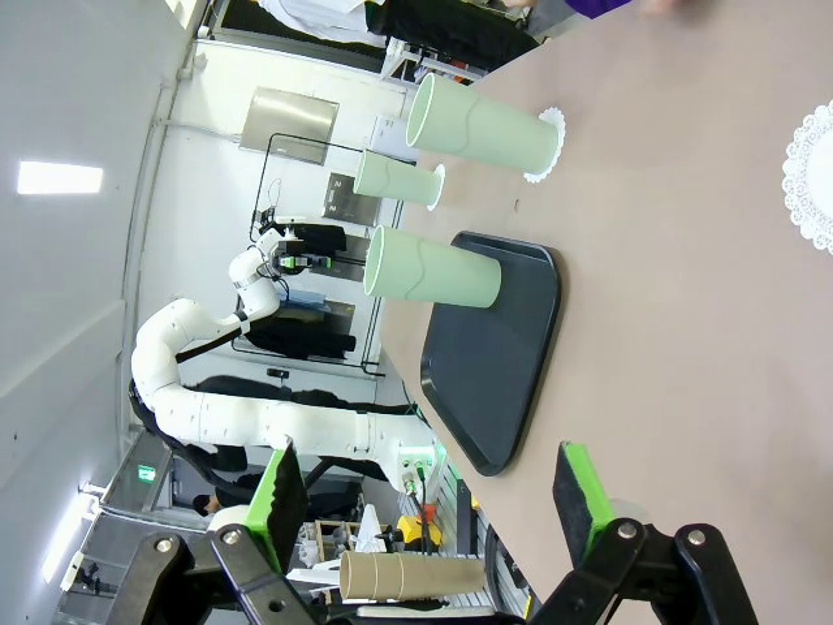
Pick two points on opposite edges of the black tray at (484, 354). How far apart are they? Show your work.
True size ~ 26.5 cm
Opposite edges: (459, 444), (514, 241)
Size in the image = sqrt((514 - 459)**2 + (444 - 241)**2) = 210 px
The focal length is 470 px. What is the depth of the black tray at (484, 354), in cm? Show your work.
Distance from the camera = focal length * true size / size in the image = 470 * 26.5 / 210 = 59.3 cm
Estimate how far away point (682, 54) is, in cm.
30.7
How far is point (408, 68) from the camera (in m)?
3.32
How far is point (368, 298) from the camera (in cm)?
440.6
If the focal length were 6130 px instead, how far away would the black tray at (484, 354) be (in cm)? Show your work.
Distance from the camera = focal length * true size / size in the image = 6130 * 26.5 / 210 = 773.5 cm
